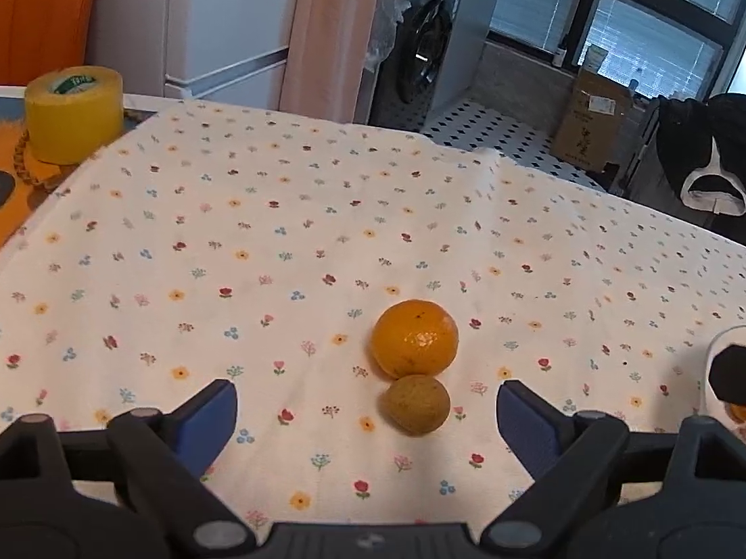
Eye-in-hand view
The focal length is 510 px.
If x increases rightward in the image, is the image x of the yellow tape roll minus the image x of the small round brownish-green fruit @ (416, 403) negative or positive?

negative

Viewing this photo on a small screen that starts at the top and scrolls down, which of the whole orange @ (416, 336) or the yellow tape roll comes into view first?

the yellow tape roll

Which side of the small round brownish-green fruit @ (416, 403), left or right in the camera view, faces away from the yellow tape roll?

right

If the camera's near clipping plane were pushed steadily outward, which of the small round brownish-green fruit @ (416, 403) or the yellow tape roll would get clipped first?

the small round brownish-green fruit

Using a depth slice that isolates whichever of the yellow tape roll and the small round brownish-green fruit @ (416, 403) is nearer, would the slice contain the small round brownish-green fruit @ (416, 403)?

yes

